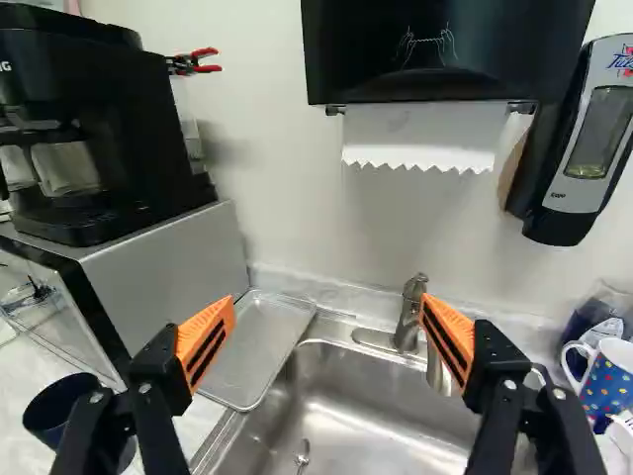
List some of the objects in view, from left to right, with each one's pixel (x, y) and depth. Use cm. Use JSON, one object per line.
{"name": "metal baking tray", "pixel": [268, 327], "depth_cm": 64.4}
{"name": "stainless steel sink", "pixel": [337, 405], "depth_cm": 62.0}
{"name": "black paper towel dispenser", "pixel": [356, 50], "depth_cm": 26.5}
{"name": "metal faucet", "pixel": [405, 338], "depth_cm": 52.8}
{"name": "white paper towel", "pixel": [461, 137], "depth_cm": 29.0}

